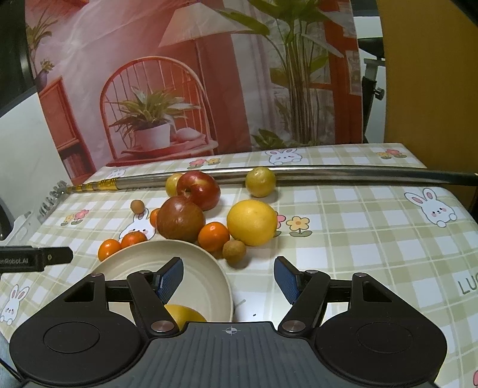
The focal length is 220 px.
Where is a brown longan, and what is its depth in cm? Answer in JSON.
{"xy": [234, 251], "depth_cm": 25.5}
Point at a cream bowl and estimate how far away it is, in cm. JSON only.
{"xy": [209, 286], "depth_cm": 23.8}
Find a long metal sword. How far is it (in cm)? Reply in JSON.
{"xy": [329, 173], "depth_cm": 35.6}
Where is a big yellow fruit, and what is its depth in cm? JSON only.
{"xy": [251, 222], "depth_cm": 25.8}
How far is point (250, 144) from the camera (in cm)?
75.2
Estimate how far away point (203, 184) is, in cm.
33.9
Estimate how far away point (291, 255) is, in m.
0.261
